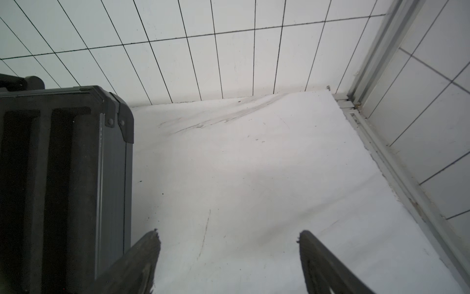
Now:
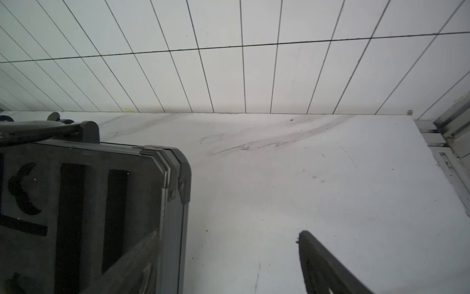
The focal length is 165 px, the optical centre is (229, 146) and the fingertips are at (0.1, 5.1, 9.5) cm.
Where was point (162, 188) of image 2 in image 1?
[99, 113]
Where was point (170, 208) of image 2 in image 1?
[108, 133]
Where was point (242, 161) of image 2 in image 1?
[196, 136]
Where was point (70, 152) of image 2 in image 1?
[14, 101]
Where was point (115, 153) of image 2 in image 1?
[57, 95]
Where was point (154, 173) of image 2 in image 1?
[92, 105]
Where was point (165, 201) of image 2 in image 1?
[102, 123]
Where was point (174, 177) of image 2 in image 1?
[112, 109]
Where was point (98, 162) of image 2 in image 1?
[41, 105]
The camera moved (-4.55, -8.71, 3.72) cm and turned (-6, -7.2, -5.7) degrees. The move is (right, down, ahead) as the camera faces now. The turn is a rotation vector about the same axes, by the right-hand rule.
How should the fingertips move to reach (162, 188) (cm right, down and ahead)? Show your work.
Same point in image 1: (99, 113)
Lens distortion: small
Without the rotation = (99, 113) rotated by (6, 7.2, 5.7) degrees = (131, 87)
Parallax in y = 87 - 188 = -101 px
Pixels from centre = 87 - 146 = -59 px
Depth = (focal length × move down - pixels from centre × move ahead) / parallax = (165 × (-8.71) - (-59) × 3.72) / (-101) = (-1437.15 - (-219.48)) / (-101) = -1217.67 / (-101) = 12.1 cm
Right of the camera ≈ -4.9 cm
Down from the camera ≈ 2.8 cm
Offset = (right, down, depth) - fingertips = (-4.9, 2.8, 12.1) - (0.1, 5.1, 9.5) = (-5.0, -2.3, 2.6) cm
Between the fingers? no
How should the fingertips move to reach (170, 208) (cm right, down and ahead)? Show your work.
Same point in image 1: (108, 133)
Lens distortion: small
Without the rotation = (108, 133) rotated by (6, 7.2, 5.7) degrees = (138, 107)
Parallax in y = 107 - 208 = -101 px
Pixels from centre = 107 - 146 = -39 px
Depth = (focal length × move down - pixels from centre × move ahead) / parallax = (165 × (-8.71) - (-39) × 3.72) / (-101) = (-1437.15 - (-145.08)) / (-101) = -1292.07 / (-101) = 12.8 cm
Right of the camera ≈ -4.7 cm
Down from the camera ≈ 4.5 cm
Offset = (right, down, depth) - fingertips = (-4.7, 4.5, 12.8) - (0.1, 5.1, 9.5) = (-4.8, -0.6, 3.3) cm
Between the fingers? no
